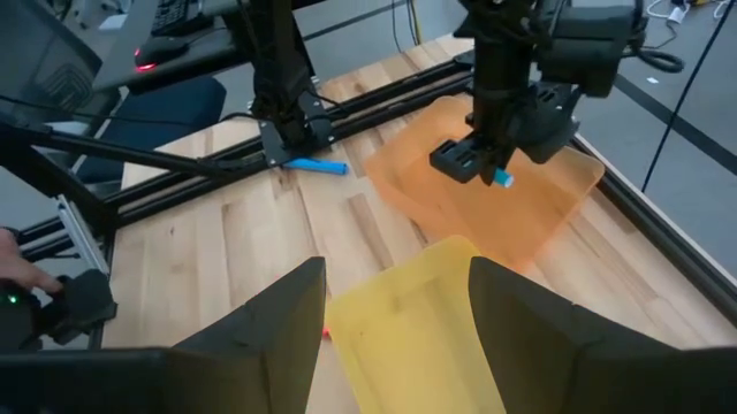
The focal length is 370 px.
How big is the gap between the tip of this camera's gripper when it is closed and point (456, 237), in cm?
33.2

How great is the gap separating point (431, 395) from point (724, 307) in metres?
0.317

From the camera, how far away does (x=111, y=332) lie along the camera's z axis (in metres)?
0.532

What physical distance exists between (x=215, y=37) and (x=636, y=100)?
1.729 meters

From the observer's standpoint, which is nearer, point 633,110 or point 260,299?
point 260,299

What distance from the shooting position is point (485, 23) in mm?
333

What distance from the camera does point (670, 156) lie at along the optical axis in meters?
1.440

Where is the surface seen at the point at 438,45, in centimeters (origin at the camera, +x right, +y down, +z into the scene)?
(15.0, -33.4, 75.7)

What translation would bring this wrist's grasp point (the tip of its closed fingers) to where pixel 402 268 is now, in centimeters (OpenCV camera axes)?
(3.3, 5.0, 32.1)

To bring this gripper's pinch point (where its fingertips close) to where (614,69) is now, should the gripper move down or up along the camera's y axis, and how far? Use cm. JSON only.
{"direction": "up", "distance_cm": 13.8}

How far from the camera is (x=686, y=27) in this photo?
1.858 m

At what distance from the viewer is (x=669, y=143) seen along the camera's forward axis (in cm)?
147.8

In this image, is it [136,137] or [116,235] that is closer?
[116,235]

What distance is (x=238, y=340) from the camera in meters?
0.059

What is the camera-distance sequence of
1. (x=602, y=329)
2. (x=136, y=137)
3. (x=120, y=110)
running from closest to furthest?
(x=602, y=329)
(x=136, y=137)
(x=120, y=110)

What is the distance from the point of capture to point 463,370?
40.6 centimetres

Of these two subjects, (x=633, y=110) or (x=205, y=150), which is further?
(x=633, y=110)

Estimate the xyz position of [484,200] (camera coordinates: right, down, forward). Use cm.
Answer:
(16.9, -1.2, 52.6)

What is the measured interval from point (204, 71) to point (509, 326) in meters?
0.936

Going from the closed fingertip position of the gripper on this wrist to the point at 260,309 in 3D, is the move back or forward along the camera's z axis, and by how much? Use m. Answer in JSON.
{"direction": "back", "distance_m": 0.039}

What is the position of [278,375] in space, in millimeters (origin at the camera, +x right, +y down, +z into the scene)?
(-15, 28, 63)

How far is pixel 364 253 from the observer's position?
519 mm

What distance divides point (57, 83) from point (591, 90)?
5.486 feet

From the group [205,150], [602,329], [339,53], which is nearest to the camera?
[602,329]

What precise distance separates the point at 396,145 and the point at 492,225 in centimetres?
18.5

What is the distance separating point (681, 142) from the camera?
57.94 inches
